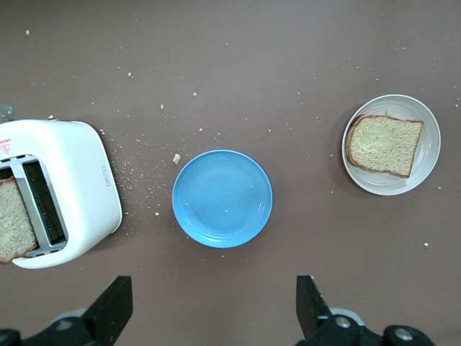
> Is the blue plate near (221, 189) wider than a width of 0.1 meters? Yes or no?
yes
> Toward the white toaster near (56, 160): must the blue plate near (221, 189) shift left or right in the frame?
left
